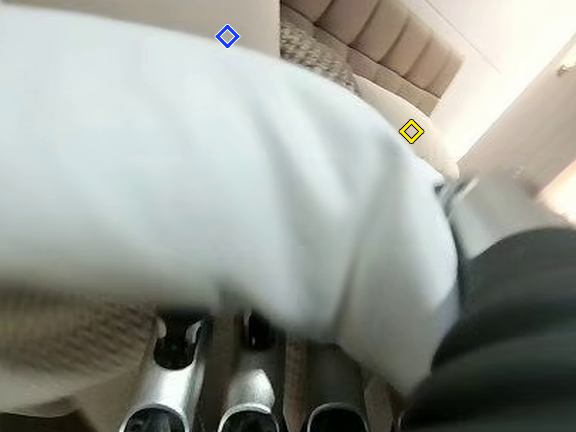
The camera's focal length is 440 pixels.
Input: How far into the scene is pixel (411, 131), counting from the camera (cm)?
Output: I'd estimate 151 cm.
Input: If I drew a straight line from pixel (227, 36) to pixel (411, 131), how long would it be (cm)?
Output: 77 cm
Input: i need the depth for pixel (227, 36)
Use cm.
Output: Around 99 cm.
